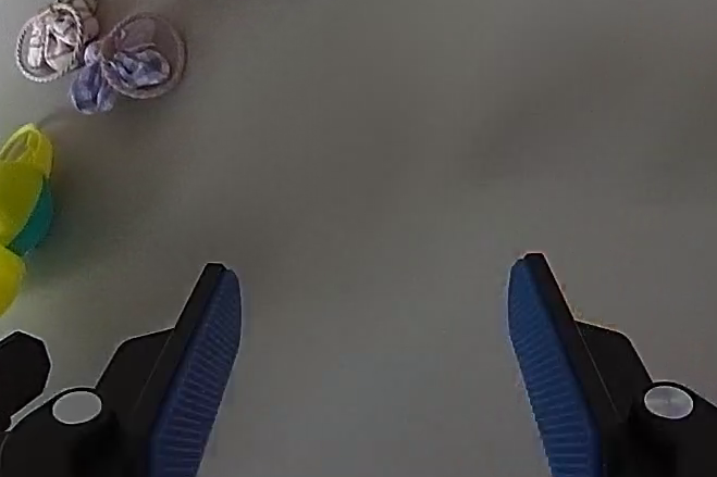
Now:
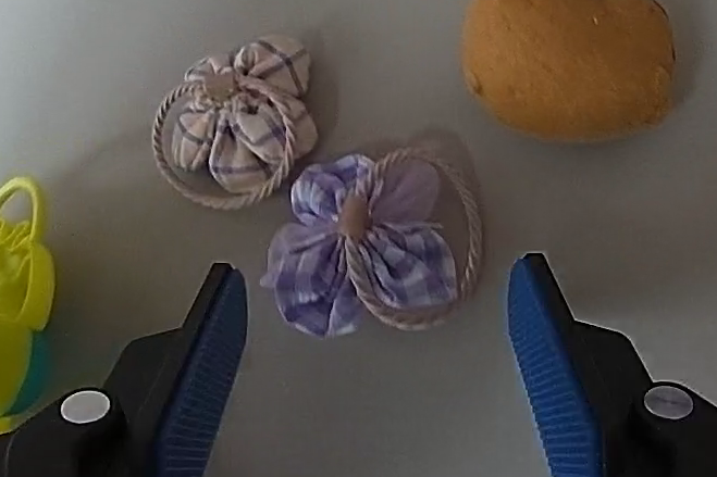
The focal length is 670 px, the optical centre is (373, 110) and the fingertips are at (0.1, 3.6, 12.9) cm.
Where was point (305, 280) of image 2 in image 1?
[84, 84]
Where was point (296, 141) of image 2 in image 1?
[85, 29]
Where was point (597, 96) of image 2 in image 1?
out of view
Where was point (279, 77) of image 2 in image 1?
[77, 2]
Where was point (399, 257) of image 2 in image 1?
[131, 63]
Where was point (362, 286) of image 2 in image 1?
[112, 79]
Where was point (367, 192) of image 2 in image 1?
[116, 37]
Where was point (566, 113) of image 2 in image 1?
out of view
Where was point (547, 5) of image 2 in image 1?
out of view
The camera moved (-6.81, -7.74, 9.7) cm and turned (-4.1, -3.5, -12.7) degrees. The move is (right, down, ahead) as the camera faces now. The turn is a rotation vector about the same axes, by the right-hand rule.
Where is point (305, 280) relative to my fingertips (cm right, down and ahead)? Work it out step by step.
Match in image 1: (84, 84)
Lens distortion: noticeable, but triangulation still works here
Without the rotation = (84, 84) rotated by (4.1, 3.5, 12.7) degrees = (147, -20)
Disparity in y = -20 - 280 = -300 px
Pixels from centre = -20 - 110 = -130 px
Depth = (focal length * move down - pixels from centre * move ahead) / disparity = (670 * (-7.74) - (-130) * 9.7) / (-300) = (-5185.8 - (-1261)) / (-300) = -3924.8 / (-300) = 13.1 cm
Right of the camera = (x - centre x) * depth / focal length = (305 - 373) * 13.1 / 670 = -1.3 cm
Down from the camera = (y - centre y) * depth / focal length = (280 - 110) * 13.1 / 670 = 3.3 cm
Offset = (right, down, depth) - fingertips = (-1.3, 3.3, 13.1) - (0.1, 3.6, 12.9) = (-1.4, -0.3, 0.2) cm
Is that point where the fingertips would close? yes
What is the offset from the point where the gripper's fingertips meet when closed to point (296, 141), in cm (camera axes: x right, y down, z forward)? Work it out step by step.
Match in image 1: (85, 29)
Lens distortion: too large to triangulate
Depth ≈ 14.2 cm
Right of the camera = (x - centre x) * depth / focal length = (296 - 373) * 14.2 / 670 = -1.6 cm
Down from the camera = (y - centre y) * depth / focal length = (141 - 110) * 14.2 / 670 = 0.7 cm
Offset = (right, down, depth) - fingertips = (-1.6, 0.7, 14.2) - (0.1, 3.6, 12.9) = (-1.7, -2.9, 1.3) cm
Is that point where the fingertips would close? no
